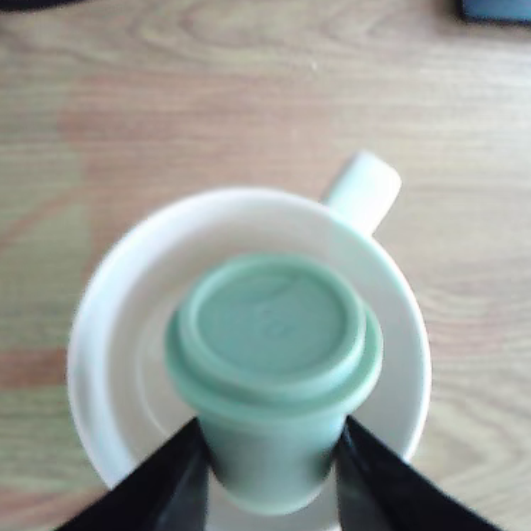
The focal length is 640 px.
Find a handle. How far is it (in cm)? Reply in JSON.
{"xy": [364, 186], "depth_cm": 16.7}
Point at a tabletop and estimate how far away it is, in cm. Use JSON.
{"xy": [523, 203], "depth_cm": 24.5}
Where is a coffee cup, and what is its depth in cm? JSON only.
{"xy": [114, 320], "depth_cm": 16.4}
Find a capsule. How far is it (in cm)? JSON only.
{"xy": [271, 331], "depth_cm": 8.9}
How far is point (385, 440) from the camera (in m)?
0.153
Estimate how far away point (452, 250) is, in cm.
23.9
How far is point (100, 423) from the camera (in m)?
0.147
